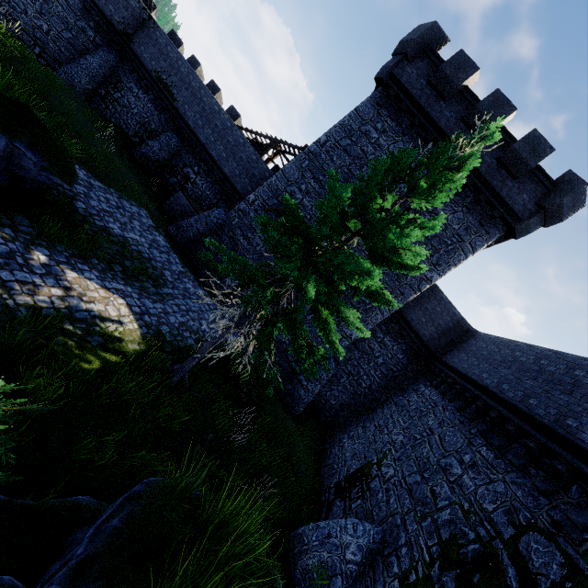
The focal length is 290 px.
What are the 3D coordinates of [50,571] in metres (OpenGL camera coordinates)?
(-2.38, -2.72, -2.88)

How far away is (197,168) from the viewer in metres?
20.9

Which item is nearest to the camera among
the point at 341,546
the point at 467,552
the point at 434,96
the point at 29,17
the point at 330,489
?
the point at 467,552

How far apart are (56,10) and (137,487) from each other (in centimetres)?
3061

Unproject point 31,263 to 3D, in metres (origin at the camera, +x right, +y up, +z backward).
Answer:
(-6.20, 0.73, -6.95)

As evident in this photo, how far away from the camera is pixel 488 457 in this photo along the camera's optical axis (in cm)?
858

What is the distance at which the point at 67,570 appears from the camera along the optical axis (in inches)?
110

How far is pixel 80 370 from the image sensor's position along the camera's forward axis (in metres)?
6.20

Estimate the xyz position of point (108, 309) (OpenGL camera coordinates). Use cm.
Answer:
(-518, -42, -823)

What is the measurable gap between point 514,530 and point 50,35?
35.0 m

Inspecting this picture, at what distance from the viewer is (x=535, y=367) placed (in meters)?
10.0

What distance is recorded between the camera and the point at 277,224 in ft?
21.4

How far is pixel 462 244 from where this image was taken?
572 inches

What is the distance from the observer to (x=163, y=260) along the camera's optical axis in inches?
527

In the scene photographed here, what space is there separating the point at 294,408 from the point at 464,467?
26.8 ft

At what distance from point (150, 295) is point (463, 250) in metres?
14.3

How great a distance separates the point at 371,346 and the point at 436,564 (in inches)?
461

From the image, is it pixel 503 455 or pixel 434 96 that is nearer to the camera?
pixel 503 455

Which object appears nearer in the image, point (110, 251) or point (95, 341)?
point (95, 341)

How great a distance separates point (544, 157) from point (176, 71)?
2301 cm

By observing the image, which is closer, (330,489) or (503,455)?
(503,455)

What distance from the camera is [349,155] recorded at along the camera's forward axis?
15547 mm

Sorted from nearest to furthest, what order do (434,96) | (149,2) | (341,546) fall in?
1. (341,546)
2. (434,96)
3. (149,2)
